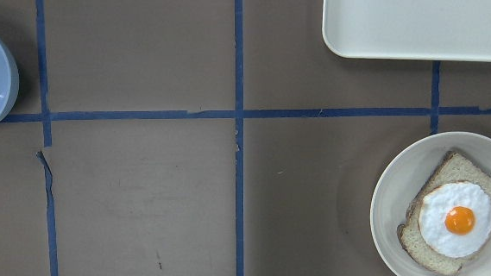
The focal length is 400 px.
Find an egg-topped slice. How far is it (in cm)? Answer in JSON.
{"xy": [456, 216], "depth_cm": 47.0}
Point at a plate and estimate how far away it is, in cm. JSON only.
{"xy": [406, 173], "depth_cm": 49.3}
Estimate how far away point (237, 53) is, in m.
0.487
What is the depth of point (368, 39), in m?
0.480
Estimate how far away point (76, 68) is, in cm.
49.2
